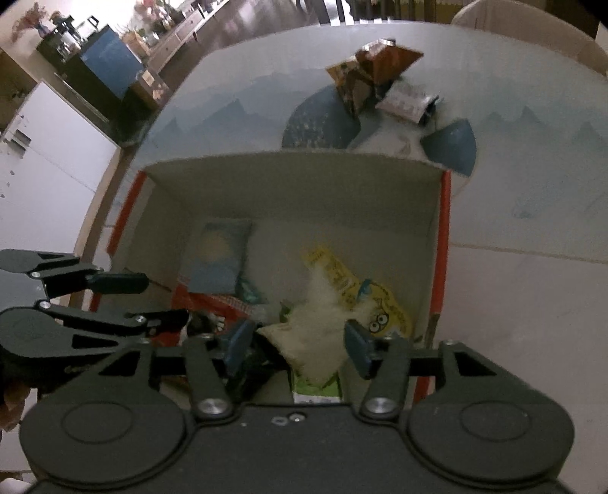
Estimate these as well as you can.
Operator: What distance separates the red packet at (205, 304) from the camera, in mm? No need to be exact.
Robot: 273 mm
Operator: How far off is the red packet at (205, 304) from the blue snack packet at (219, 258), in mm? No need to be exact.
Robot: 51 mm
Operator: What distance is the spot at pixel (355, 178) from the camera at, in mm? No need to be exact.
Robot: 197 mm
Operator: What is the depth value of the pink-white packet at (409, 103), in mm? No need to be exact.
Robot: 285 mm
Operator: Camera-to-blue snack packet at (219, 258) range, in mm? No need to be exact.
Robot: 293 mm
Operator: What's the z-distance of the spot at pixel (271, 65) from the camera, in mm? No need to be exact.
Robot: 410 mm
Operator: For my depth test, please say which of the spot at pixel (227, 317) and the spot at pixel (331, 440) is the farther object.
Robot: The spot at pixel (227, 317)
